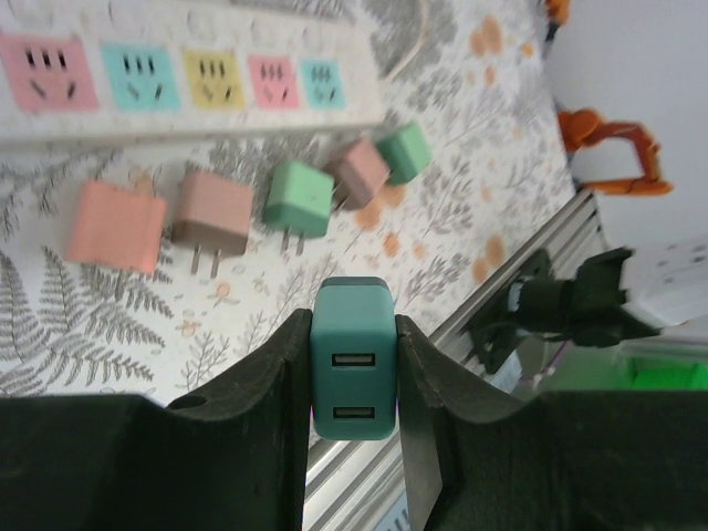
Length of the straight line joining the point at 524,100 and the dark-teal cube USB plug at 354,376? Reply in plain English.
Answer:
They're about 22.2 inches apart.
Tell me how far into the scene the point at 166,157 sits, measured from the camera. Reply in plain English.
Answer:
That's 10.5 inches.
Camera distance of the point at 672,375? Reply in plain English.
Answer:
28.9 inches, roughly.
Check the photo: how much farther is the point at 524,100 than the dark-teal cube USB plug at 354,376? Reply in plain English.
Answer:
17.6 inches.
Give the depth of the point at 51,297 relative to the camera. Reply in plain English.
Answer:
8.8 inches.
